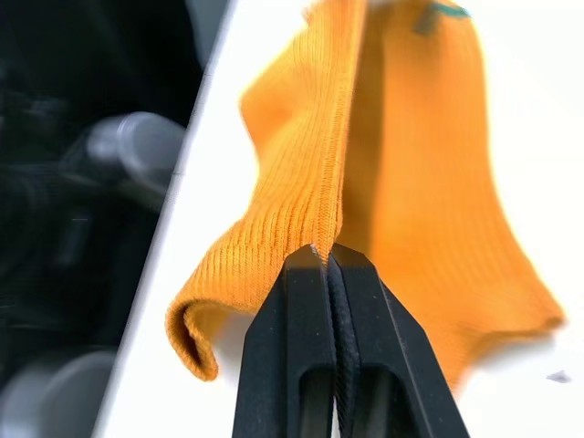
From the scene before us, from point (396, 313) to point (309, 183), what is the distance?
0.061m

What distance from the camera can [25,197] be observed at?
0.253 meters

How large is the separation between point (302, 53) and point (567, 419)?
0.553ft

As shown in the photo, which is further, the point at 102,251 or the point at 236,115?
the point at 102,251

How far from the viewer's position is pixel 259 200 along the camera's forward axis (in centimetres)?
12.3

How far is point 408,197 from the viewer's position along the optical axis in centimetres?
14.4

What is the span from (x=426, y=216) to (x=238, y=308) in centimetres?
8.1

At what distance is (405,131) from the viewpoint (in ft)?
0.526

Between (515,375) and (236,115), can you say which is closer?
(515,375)

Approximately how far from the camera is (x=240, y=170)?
17.9 cm

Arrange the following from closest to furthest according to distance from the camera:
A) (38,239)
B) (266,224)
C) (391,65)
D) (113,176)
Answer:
(266,224), (391,65), (38,239), (113,176)

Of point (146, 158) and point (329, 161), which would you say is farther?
point (146, 158)

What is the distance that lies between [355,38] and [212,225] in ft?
0.348

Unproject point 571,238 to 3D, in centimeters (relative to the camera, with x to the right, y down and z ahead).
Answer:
(10.6, 0.8, 13.3)

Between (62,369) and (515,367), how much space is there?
0.279m

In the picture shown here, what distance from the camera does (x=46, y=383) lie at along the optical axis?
0.799ft

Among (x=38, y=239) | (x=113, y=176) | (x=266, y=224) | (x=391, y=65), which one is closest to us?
(x=266, y=224)

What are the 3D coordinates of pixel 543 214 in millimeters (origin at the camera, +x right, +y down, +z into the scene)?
(100, -1, 139)

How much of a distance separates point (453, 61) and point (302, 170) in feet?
0.352

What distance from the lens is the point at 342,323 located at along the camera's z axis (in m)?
0.065

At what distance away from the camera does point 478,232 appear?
134 mm

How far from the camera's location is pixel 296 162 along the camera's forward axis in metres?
0.131

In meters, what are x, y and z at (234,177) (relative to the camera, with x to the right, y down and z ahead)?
(-0.028, -0.020, 0.178)
